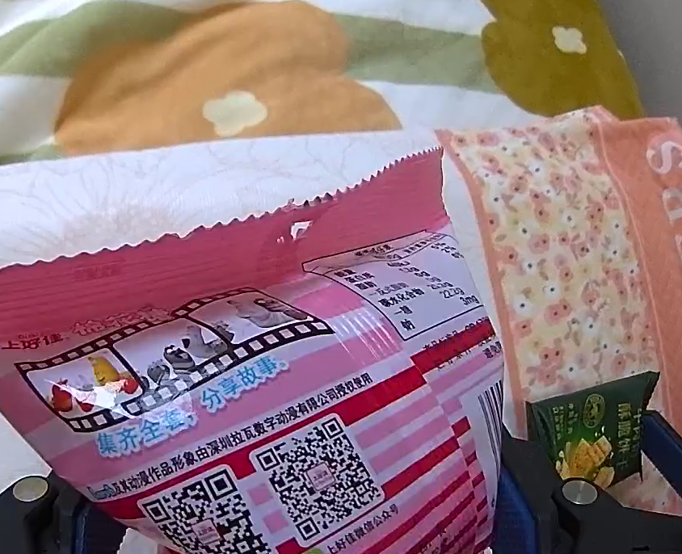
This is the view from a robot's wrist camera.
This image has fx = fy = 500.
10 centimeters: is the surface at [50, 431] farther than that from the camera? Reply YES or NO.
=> NO
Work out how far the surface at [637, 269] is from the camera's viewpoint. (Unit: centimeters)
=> Maybe 24.0 centimeters.
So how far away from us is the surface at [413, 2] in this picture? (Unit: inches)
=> Approximately 19.2 inches.
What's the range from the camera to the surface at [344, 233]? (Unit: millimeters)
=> 88 millimeters.
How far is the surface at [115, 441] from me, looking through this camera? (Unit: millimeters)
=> Roughly 60 millimeters.
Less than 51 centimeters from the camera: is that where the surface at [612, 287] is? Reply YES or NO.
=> YES
